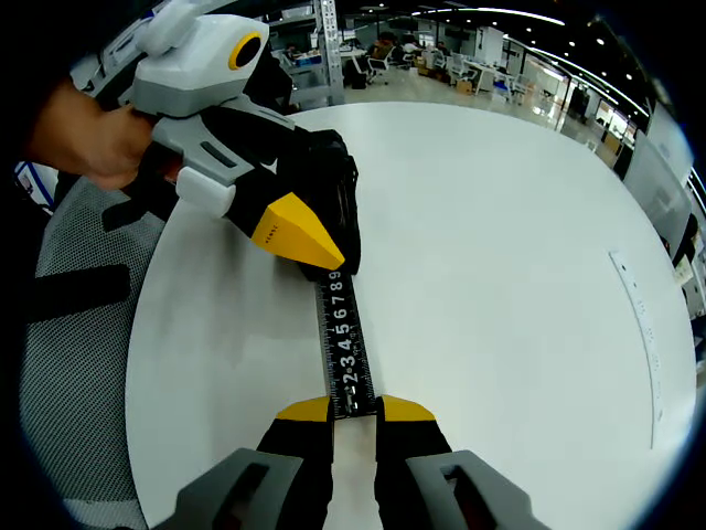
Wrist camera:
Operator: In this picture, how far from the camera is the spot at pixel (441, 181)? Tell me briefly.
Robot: Roughly 21.6 cm from the viewpoint.
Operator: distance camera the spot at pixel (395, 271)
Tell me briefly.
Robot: Roughly 16.9 cm from the viewpoint.
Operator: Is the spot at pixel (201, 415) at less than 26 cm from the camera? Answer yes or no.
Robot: yes
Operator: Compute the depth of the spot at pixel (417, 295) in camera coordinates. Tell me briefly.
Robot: Estimated at 15.8 cm.
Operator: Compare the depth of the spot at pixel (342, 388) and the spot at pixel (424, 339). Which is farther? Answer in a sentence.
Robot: The farther one is the spot at pixel (424, 339).
